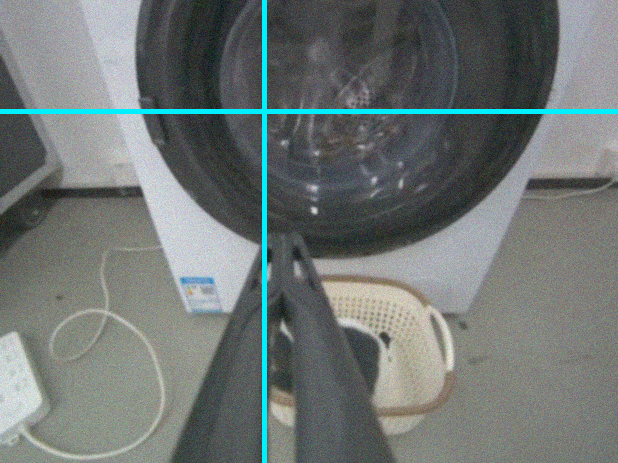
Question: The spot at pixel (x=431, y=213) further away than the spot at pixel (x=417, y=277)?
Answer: no

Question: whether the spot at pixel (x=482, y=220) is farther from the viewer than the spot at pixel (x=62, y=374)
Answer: no

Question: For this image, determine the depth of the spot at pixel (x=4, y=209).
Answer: 85.0 centimeters from the camera.

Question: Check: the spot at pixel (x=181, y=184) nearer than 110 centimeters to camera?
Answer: yes

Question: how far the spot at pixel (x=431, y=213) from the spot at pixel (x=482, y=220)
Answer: My estimate is 12.4 centimeters.

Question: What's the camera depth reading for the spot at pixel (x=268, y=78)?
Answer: 42.5 centimeters, roughly.

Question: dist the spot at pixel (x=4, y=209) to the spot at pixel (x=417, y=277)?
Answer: 113.2 centimeters

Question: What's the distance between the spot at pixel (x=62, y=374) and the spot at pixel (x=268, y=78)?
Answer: I'd say 69.9 centimeters.

